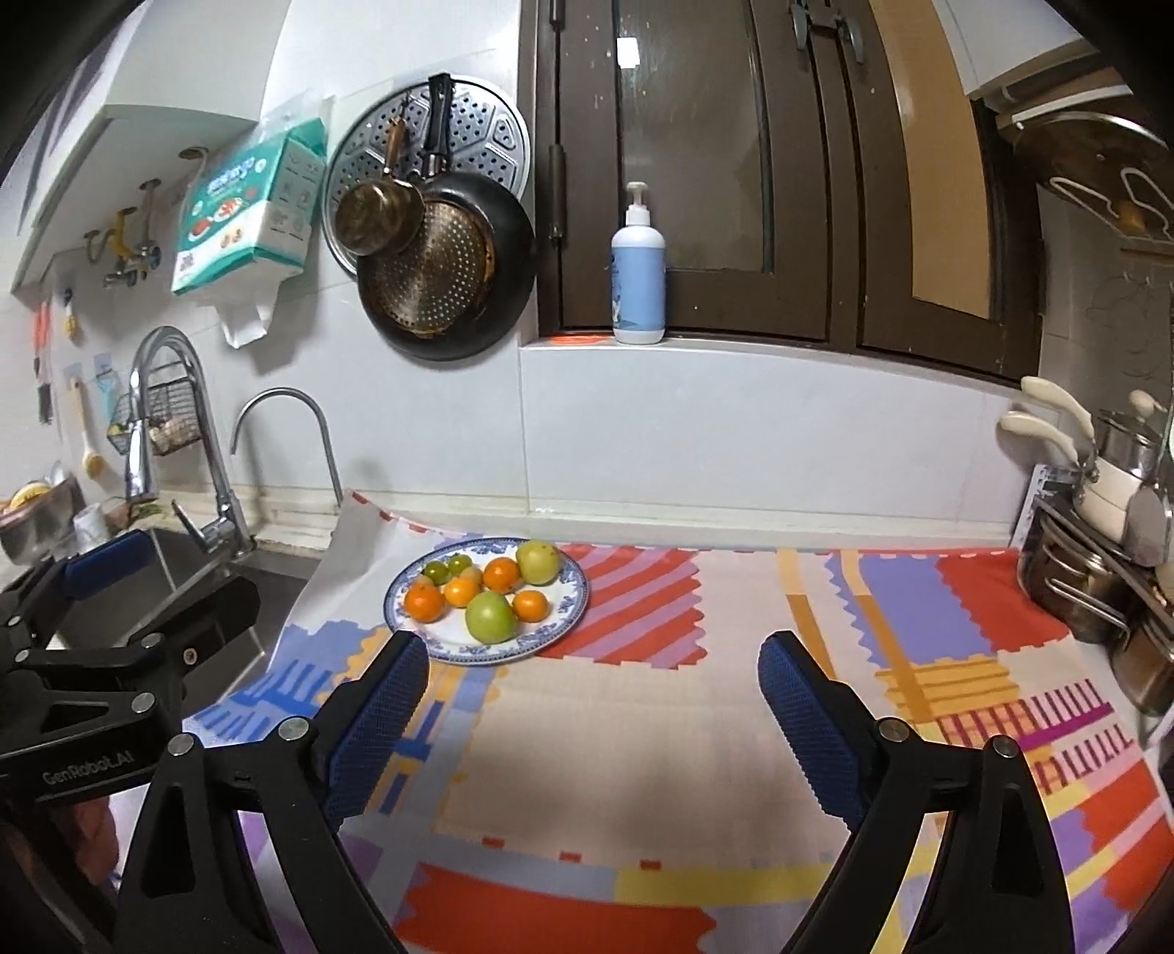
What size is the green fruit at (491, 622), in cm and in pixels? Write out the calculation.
Real size: about 4.7 cm
Endpoints: (478, 595), (501, 642)
Size in the image = sqrt((501 - 478)^2 + (642 - 595)^2) = 52 px
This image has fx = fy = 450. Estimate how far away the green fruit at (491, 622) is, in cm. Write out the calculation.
Depth = focal length * real size / size in the image = 450 * 4.7 / 52 = 40.7 cm
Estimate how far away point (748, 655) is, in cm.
38.4
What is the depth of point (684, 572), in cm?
51.0
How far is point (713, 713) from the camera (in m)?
0.32
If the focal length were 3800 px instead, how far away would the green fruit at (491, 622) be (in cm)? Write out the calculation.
Depth = focal length * real size / size in the image = 3800 * 4.7 / 52 = 343.5 cm
